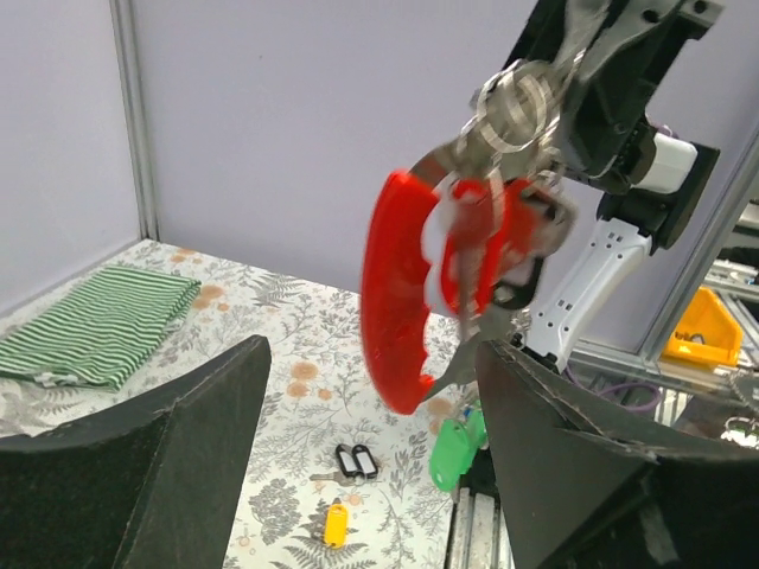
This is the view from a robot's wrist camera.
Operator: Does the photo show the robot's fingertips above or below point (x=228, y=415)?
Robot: above
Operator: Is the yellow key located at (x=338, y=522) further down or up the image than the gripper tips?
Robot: down
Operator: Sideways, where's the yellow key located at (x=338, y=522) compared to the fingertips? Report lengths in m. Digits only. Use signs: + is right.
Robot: -0.04
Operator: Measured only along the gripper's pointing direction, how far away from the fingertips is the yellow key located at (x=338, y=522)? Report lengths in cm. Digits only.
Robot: 4
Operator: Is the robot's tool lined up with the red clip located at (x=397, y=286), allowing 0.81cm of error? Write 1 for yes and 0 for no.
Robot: 0
